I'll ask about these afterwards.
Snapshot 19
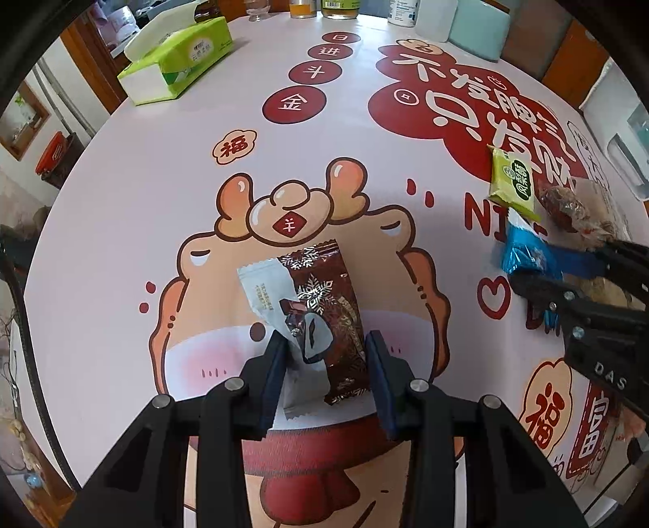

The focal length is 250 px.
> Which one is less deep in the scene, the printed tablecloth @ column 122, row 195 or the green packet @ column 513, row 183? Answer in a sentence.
In the depth comparison of the printed tablecloth @ column 122, row 195 and the green packet @ column 513, row 183, the closer one is the green packet.
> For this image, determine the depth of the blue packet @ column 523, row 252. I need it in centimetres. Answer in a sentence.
The estimated depth of the blue packet @ column 523, row 252 from the camera is 12.2 cm.
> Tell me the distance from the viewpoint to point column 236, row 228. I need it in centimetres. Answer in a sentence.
In camera coordinates, point column 236, row 228 has a depth of 14.5 cm.
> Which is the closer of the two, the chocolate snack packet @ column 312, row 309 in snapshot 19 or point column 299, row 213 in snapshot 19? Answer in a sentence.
Between the chocolate snack packet @ column 312, row 309 in snapshot 19 and point column 299, row 213 in snapshot 19, the one more in the foreground is the chocolate snack packet @ column 312, row 309 in snapshot 19.
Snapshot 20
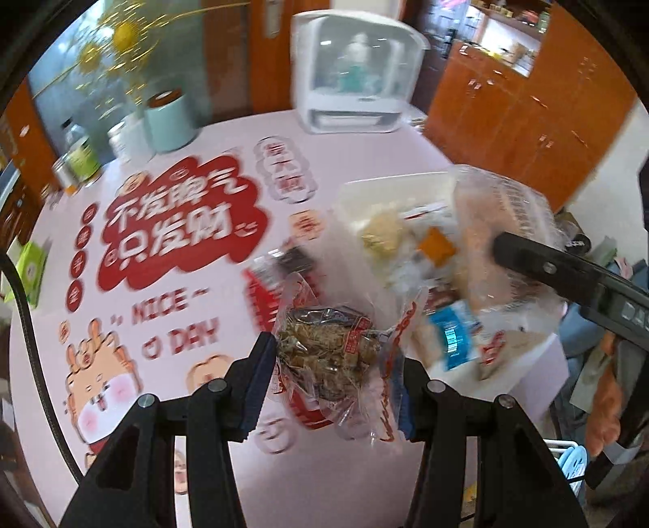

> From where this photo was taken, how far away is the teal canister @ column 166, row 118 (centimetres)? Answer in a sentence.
From where the picture was taken, the teal canister @ column 166, row 118 is about 36.9 cm away.
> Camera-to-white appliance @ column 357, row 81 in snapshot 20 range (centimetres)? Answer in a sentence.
The camera is separated from the white appliance @ column 357, row 81 in snapshot 20 by 41.7 cm.
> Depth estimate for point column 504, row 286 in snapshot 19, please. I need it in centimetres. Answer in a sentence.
The depth of point column 504, row 286 in snapshot 19 is 13.2 cm.
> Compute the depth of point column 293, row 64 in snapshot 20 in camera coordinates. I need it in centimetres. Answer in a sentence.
Seen from the camera, point column 293, row 64 in snapshot 20 lies at a depth of 43.3 cm.
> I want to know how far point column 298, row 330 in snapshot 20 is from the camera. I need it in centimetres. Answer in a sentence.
Point column 298, row 330 in snapshot 20 is at a depth of 11.7 cm.
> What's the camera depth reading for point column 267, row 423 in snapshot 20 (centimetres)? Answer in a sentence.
Seen from the camera, point column 267, row 423 in snapshot 20 lies at a depth of 23.9 cm.
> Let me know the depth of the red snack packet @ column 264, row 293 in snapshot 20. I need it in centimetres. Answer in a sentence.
Seen from the camera, the red snack packet @ column 264, row 293 in snapshot 20 lies at a depth of 31.3 cm.
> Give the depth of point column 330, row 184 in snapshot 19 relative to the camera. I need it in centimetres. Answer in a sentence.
The distance from the camera to point column 330, row 184 in snapshot 19 comes out to 15.2 cm.
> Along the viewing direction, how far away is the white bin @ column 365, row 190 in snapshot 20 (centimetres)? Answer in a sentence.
The estimated depth of the white bin @ column 365, row 190 in snapshot 20 from the camera is 32.3 cm.
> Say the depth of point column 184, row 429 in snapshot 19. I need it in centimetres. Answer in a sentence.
The estimated depth of point column 184, row 429 in snapshot 19 from the camera is 6.0 cm.
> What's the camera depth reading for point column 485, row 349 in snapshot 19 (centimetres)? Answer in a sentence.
Seen from the camera, point column 485, row 349 in snapshot 19 lies at a depth of 12.2 cm.
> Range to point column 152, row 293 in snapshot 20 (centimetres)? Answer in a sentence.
The distance from the camera to point column 152, row 293 in snapshot 20 comes out to 29.3 cm.
